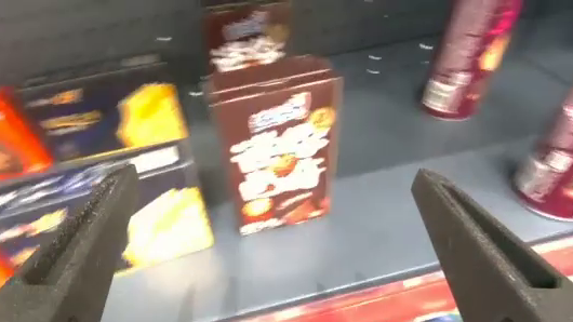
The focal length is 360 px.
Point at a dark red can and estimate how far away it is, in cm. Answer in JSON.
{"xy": [483, 17], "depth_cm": 35.3}
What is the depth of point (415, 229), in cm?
34.0
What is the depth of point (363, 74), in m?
0.502
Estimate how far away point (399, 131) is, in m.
0.436
